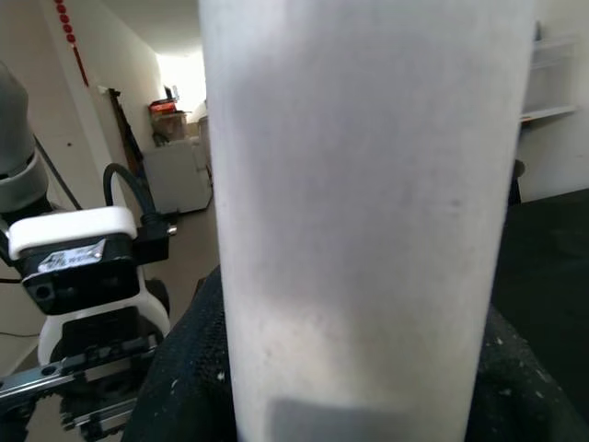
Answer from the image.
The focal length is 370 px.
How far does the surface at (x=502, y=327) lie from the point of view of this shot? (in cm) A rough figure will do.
Approximately 7 cm.
